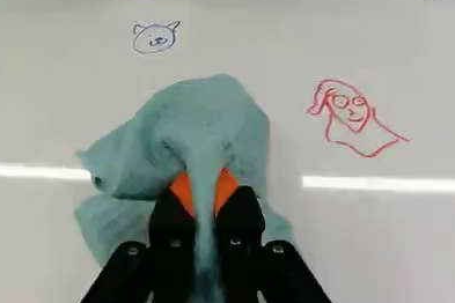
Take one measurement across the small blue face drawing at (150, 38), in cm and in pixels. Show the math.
Real span ≈ 5.7 cm
Edges: (133, 39), (175, 37)
Span in the image = sqrt((175 - 133)^2 + (39 - 37)^2) = 42 px
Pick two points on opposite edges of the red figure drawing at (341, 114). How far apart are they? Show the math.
Real span ≈ 9.4 cm
Edges: (315, 87), (380, 153)
Span in the image = sqrt((380 - 315)^2 + (153 - 87)^2) = 93 px
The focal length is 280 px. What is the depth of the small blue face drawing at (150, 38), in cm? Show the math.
Depth = focal length * real span / span in the image = 280 * 5.7 / 42 = 38.0 cm
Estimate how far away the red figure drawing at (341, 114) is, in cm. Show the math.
Depth = focal length * real span / span in the image = 280 * 9.4 / 93 = 28.3 cm
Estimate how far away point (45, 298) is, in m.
0.195
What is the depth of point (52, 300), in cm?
19.5
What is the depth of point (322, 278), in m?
0.199
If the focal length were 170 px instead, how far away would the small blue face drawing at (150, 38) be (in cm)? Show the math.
Depth = focal length * real span / span in the image = 170 * 5.7 / 42 = 23.1 cm
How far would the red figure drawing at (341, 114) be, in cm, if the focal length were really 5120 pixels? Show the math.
Depth = focal length * real span / span in the image = 5120 * 9.4 / 93 = 517.5 cm
